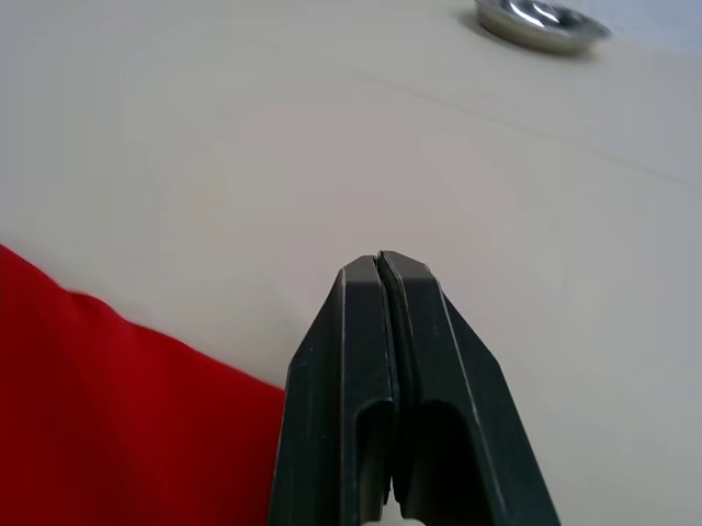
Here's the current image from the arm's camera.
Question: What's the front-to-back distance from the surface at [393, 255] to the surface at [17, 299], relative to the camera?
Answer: 2.8 cm

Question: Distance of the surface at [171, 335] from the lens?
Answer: 12.4 cm

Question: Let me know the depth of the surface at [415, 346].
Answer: 6.2 cm

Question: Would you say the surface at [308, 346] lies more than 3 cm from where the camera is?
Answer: yes

